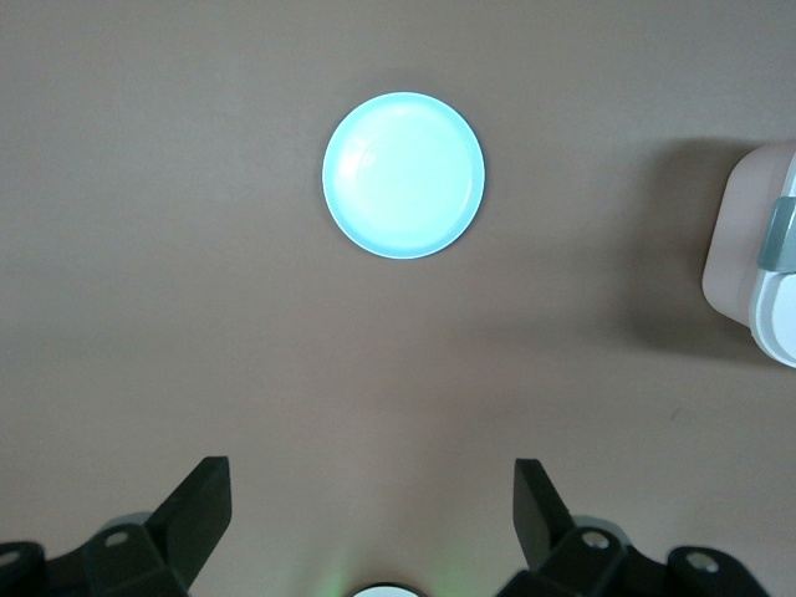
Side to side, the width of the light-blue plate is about 186 millimeters.
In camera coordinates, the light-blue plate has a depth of 555 millimeters.
